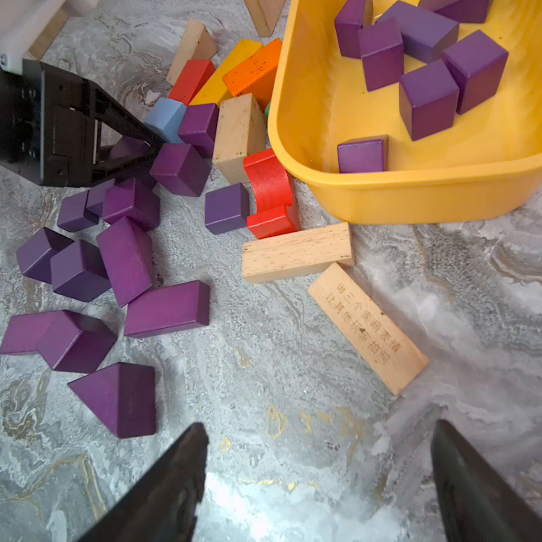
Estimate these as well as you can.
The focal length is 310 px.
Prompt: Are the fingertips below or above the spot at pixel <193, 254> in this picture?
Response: below

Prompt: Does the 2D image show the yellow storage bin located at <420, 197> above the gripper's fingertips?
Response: yes

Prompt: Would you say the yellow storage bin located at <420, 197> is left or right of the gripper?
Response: right

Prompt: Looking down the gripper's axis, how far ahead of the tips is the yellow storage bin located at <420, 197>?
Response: 89 mm

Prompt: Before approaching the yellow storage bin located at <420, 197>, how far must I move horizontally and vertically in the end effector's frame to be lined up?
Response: right by 52 mm, up by 48 mm

